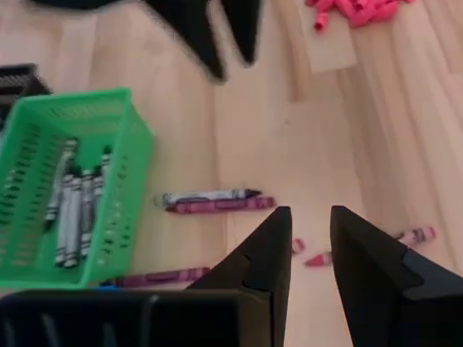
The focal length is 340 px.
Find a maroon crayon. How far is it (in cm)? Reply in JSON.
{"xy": [258, 203], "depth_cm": 26.6}
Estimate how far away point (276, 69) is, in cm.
31.8
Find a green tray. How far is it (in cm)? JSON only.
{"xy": [5, 253], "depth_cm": 26.9}
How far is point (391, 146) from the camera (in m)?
0.267
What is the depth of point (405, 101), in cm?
27.9
